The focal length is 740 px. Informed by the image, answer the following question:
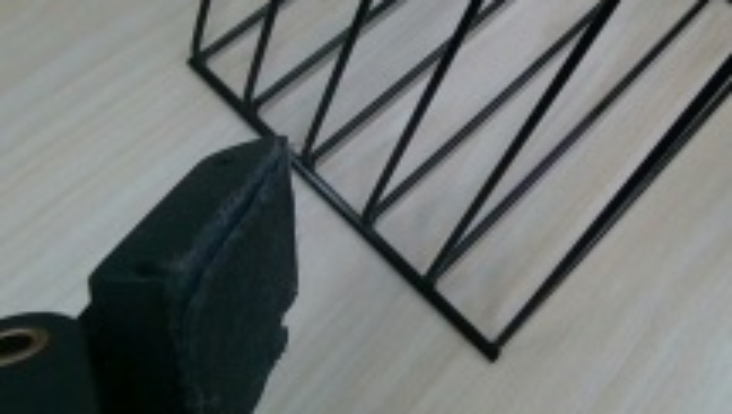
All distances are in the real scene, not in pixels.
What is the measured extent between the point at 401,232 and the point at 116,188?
104 millimetres

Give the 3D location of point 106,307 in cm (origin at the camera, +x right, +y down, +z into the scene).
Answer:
(-2.3, 0.9, 7.1)

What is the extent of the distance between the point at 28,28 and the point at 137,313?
0.905ft

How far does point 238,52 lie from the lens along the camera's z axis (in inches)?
11.86

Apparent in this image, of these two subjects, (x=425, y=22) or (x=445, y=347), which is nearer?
(x=445, y=347)

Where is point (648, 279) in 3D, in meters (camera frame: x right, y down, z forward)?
(0.104, 0.027, 0.262)

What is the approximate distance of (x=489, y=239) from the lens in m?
0.27

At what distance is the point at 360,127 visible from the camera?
11.30 inches

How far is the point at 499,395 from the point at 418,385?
0.090 ft

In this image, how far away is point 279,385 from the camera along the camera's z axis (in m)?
0.25

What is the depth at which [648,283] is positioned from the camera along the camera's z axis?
261mm

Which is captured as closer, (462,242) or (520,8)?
(462,242)

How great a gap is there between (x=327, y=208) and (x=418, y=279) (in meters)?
0.04

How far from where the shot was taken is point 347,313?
0.26 metres

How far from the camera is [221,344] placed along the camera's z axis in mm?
78

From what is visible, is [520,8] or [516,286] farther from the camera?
[520,8]

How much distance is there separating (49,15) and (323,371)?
183 mm

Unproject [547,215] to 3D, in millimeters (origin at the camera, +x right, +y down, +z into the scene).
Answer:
(68, 3, 272)

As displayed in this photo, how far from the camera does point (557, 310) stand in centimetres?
25.9

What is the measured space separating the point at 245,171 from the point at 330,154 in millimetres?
196

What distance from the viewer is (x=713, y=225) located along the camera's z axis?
10.53 inches

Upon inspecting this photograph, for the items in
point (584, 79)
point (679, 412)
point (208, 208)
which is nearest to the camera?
point (208, 208)

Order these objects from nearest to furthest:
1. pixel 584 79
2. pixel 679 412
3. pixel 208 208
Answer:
pixel 208 208
pixel 679 412
pixel 584 79
